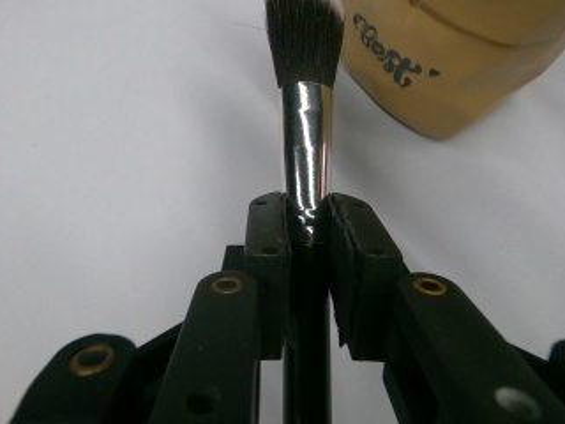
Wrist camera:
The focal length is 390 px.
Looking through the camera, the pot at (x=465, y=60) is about 4.5 inches away.
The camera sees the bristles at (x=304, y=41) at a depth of 3.6 inches.
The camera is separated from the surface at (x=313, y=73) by 3.6 inches.
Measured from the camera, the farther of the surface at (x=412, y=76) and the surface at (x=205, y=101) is the surface at (x=205, y=101).
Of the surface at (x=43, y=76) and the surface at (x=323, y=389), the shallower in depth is the surface at (x=323, y=389).
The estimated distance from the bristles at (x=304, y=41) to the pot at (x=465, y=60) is 2.2 inches.
